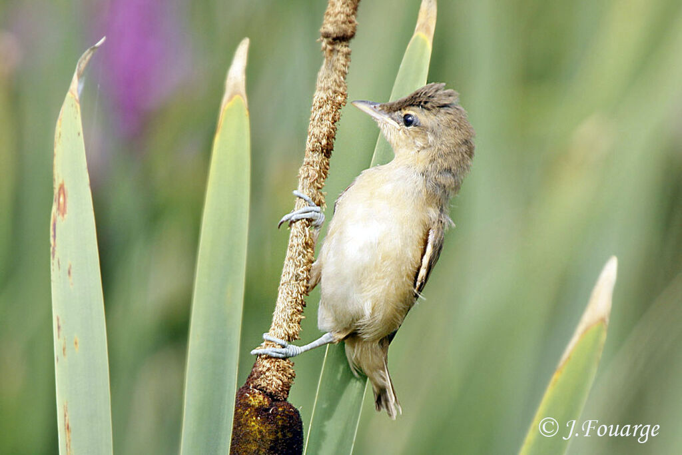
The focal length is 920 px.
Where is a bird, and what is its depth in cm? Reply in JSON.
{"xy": [388, 233], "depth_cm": 27.9}
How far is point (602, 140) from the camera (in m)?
0.31
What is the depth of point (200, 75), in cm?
30.0
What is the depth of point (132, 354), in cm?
28.2
